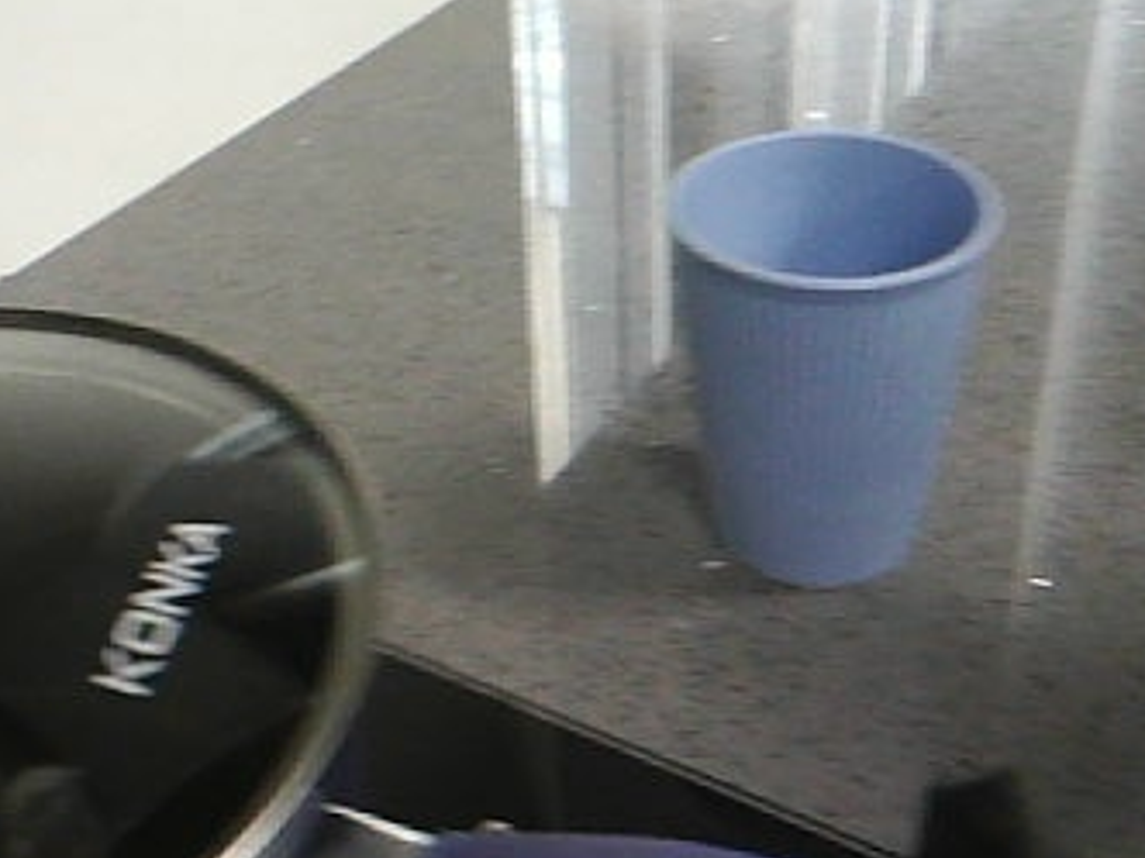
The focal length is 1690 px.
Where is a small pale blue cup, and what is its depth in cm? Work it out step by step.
Position in the image: (832, 249)
Edge pixels: (741, 560), (856, 134)
Apparent size = √((856 − 741)² + (560 − 134)²) = 441 px
Physical size ≈ 12.1 cm
Distance from the camera = focal length × physical size / apparent size = 1690 × 12.1 / 441 = 46.4 cm
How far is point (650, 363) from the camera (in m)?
0.565
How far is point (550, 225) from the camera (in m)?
0.642
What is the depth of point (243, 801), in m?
0.212
